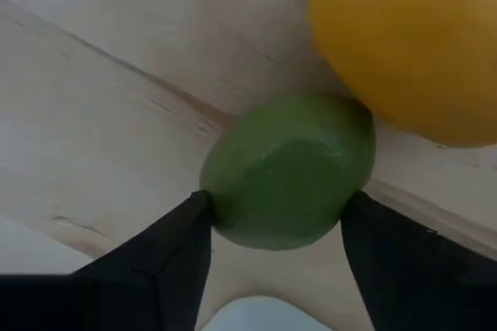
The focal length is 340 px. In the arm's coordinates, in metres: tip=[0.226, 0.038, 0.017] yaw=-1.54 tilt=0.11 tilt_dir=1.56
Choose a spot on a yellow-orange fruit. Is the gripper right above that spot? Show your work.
Yellow-orange fruit: at (444, 38)
Where the gripper would land: (281, 204)
Offset right in the picture: about 0.033 m
Offset up in the picture: about 0.051 m
Picture right, in the arm's axes = (cos(yaw), sin(yaw)) = (cos(-1.54), sin(-1.54)) = (0.031, -1.000)
Picture up, in the arm's axes = (-sin(yaw), cos(yaw)) = (1.000, 0.031)
Move = offset right * picture right + offset up * picture up = 0.033 * (0.031, -1.000) + 0.051 * (1.000, 0.031) = (0.052, -0.031) m
Goal = tip + move = (0.226, 0.038) + (0.052, -0.031) = (0.278, 0.007) m
Length of the move = sqrt(0.052^2 + (-0.031)^2) = 0.061 m
Lined up (within 0.02 m)? 0.061 >= 0.02, so no
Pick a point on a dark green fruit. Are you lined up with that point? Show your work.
Dark green fruit: at (289, 170)
Where the gripper would land: (281, 204)
Offset right in the picture: about 0.001 m
Offset up in the picture: about 0.016 m
Picture right, in the arm's axes = (cos(yaw), sin(yaw)) = (cos(-1.54), sin(-1.54)) = (0.031, -1.000)
Picture up, in the arm's axes = (-sin(yaw), cos(yaw)) = (1.000, 0.031)
Move = offset right * picture right + offset up * picture up = 0.001 * (0.031, -1.000) + 0.016 * (1.000, 0.031) = (0.016, -0.001) m
Goal = tip + move = (0.226, 0.038) + (0.016, -0.001) = (0.242, 0.037) m
Length of the move = sqrt(0.016^2 + (-0.001)^2) = 0.016 m
Lined up (within 0.02 m)? 0.016 < 0.02, so yes
